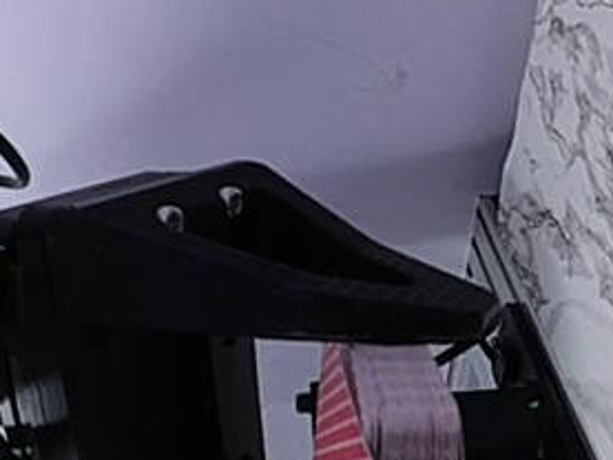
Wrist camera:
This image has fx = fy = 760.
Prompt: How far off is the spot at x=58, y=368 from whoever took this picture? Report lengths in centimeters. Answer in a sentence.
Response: Looking through the camera, the spot at x=58, y=368 is about 14.5 centimeters away.

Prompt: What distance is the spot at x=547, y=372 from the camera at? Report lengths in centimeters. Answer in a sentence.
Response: From the viewpoint of this photo, the spot at x=547, y=372 is 46.3 centimeters away.

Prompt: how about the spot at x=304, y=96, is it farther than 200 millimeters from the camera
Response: yes

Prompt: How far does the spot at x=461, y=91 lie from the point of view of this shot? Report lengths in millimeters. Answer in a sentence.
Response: In camera coordinates, the spot at x=461, y=91 has a depth of 570 millimeters.

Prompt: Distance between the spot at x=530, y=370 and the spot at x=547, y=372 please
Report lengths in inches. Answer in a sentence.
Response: Measured in 3D, the distance from the spot at x=530, y=370 to the spot at x=547, y=372 is 0.6 inches.

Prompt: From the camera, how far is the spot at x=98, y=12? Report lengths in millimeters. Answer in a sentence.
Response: Measured from the camera, the spot at x=98, y=12 is 528 millimeters away.

